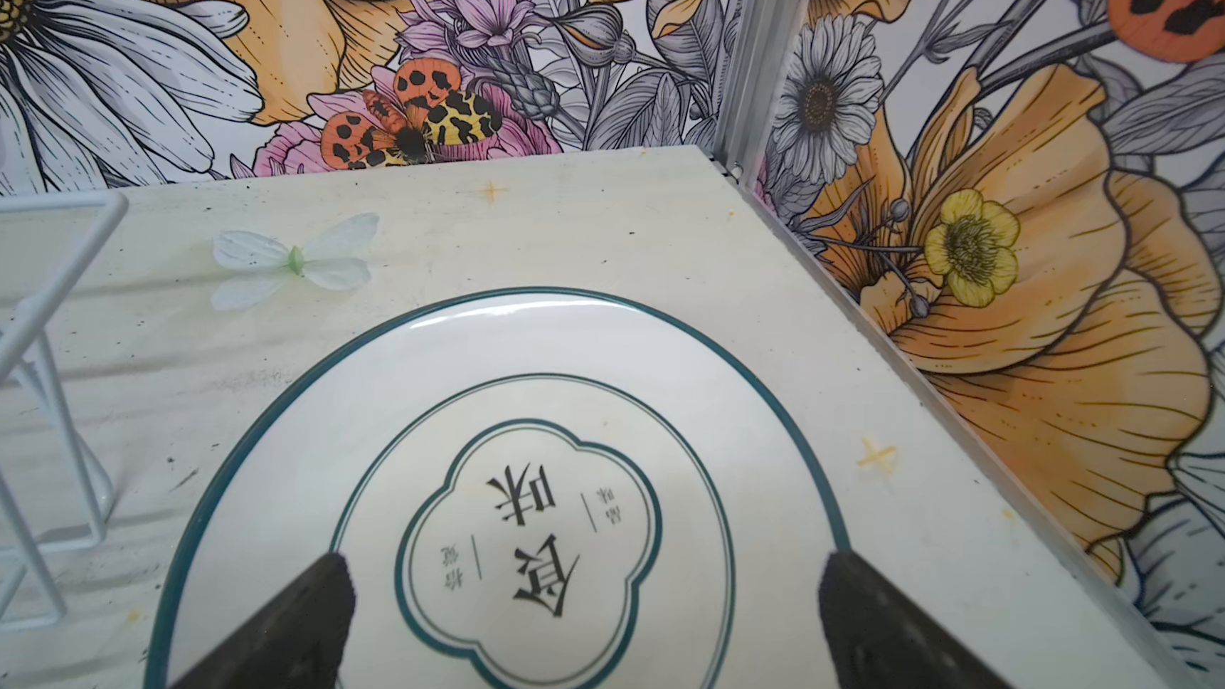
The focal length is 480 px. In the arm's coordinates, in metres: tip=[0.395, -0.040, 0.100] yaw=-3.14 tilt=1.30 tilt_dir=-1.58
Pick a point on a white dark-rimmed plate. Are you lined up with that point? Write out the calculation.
White dark-rimmed plate: at (507, 369)
Spot straight below the gripper: (574, 668)
Error right in the image ≈ -0.030 m
Error up in the image ≈ 0.102 m
Image right, in the arm's axes = (cos(yaw), sin(yaw)) = (cos(-3.14), sin(-3.14)) = (-1.000, -0.002)
Image up, in the arm's axes = (-sin(yaw), cos(yaw)) = (0.002, -1.000)
Move = error right × image right + error up × image up = -0.030 × (-1.000, -0.002) + 0.102 × (0.002, -1.000) = (0.030, -0.102) m
New position = tip + move = (0.395, -0.040) + (0.030, -0.102) = (0.425, -0.142) m
Length of the move = √(0.030² + (-0.102)²) = 0.106 m
Lined up (within 0.02 m)? 0.106 ≥ 0.02, so no
